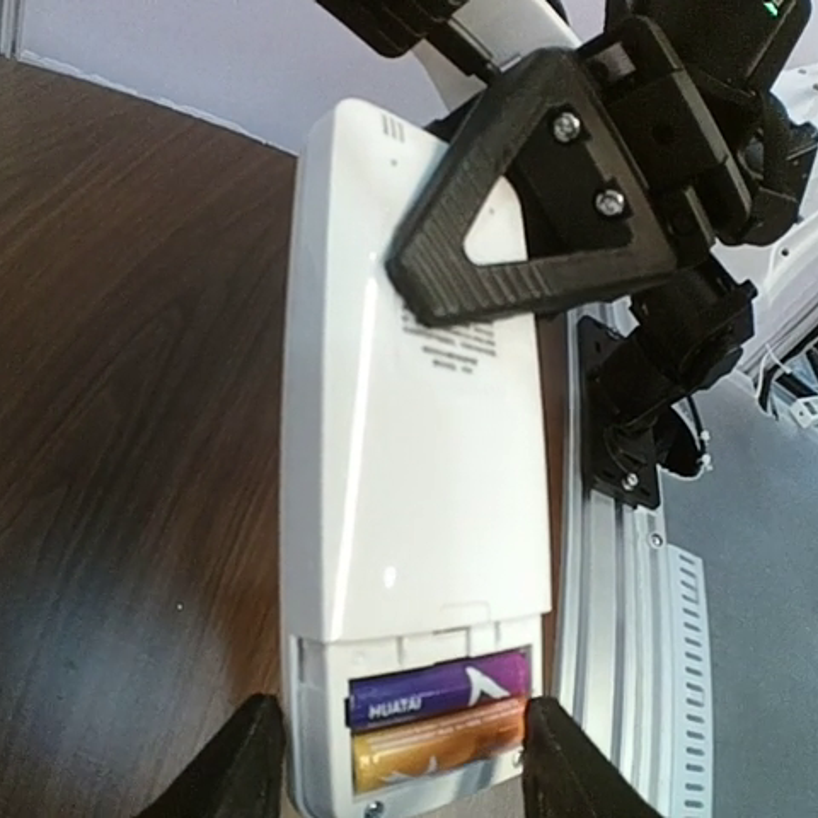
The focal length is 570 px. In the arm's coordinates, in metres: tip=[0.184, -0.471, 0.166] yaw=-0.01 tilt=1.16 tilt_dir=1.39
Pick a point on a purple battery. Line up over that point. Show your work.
Purple battery: pixel (467, 682)
Spot straight below the gripper: (402, 723)
Offset right in the picture ≈ 0.009 m
Offset up in the picture ≈ 0.006 m
Picture right, in the arm's axes = (cos(yaw), sin(yaw)) = (cos(-0.01), sin(-0.01)) = (1.000, -0.010)
Picture up, in the arm's axes = (-sin(yaw), cos(yaw)) = (0.010, 1.000)
Move = offset right * picture right + offset up * picture up = 0.009 * (1.000, -0.010) + 0.006 * (0.010, 1.000) = (0.009, 0.006) m
Target = tip + move = (0.184, -0.471) + (0.009, 0.006) = (0.193, -0.465) m
Distance to move = sqrt(0.009^2 + 0.006^2) = 0.011 m
Lined up already (within 0.02 m)? 0.011 < 0.02, so yes
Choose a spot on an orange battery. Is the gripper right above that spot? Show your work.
Orange battery: pixel (447, 742)
Spot straight below the gripper: (402, 723)
Offset right in the picture ≈ 0.006 m
Offset up in the picture ≈ -0.004 m
Picture right, in the arm's axes = (cos(yaw), sin(yaw)) = (cos(-0.01), sin(-0.01)) = (1.000, -0.010)
Picture up, in the arm's axes = (-sin(yaw), cos(yaw)) = (0.010, 1.000)
Move = offset right * picture right + offset up * picture up = 0.006 * (1.000, -0.010) + (-0.004) * (0.010, 1.000) = (0.006, -0.004) m
Target = tip + move = (0.184, -0.471) + (0.006, -0.004) = (0.190, -0.475) m
Distance to move = sqrt(0.006^2 + (-0.004)^2) = 0.007 m
Lined up (within 0.02 m)? 0.007 < 0.02, so yes
